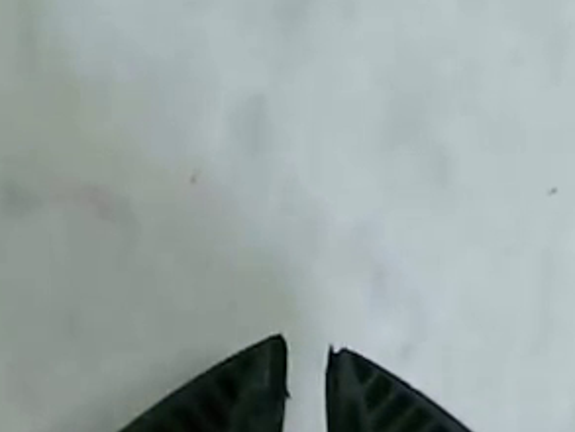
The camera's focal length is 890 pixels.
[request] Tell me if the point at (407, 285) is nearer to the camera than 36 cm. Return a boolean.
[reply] True
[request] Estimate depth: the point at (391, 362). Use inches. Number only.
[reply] 5.7
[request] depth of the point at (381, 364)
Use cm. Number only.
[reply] 14.4
